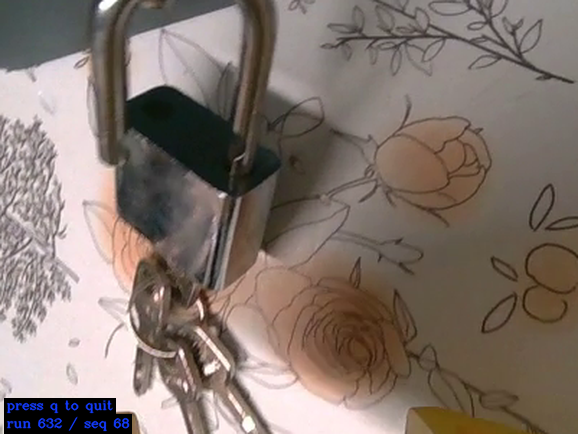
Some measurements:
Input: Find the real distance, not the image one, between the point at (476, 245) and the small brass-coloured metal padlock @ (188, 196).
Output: Approximately 5.0 centimetres
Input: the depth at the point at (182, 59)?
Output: Approximately 11.5 centimetres
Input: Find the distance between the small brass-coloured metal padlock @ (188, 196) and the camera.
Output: Approximately 9.6 centimetres
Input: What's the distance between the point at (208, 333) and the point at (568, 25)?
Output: Approximately 8.9 centimetres
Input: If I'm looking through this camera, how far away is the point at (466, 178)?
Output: Approximately 9.6 centimetres
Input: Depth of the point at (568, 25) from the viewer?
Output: Approximately 8.5 centimetres
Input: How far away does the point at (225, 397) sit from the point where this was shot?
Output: Approximately 12.5 centimetres
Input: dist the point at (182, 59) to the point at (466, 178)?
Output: Approximately 6.1 centimetres
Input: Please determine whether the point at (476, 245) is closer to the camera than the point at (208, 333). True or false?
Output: True
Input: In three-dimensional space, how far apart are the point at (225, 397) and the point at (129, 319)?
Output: Approximately 3.0 centimetres
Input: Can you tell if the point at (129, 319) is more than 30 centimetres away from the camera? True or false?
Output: False
